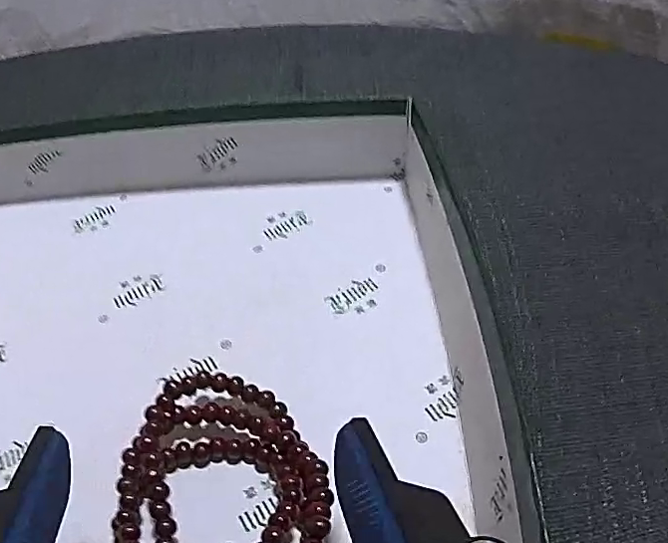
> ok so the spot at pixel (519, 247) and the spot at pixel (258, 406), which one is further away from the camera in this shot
The spot at pixel (519, 247).
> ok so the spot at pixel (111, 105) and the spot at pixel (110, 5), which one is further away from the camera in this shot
The spot at pixel (110, 5).
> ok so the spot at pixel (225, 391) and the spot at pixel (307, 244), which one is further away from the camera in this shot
The spot at pixel (307, 244).
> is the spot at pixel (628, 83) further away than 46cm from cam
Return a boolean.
False
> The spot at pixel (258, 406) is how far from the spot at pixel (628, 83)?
About 33.2cm.
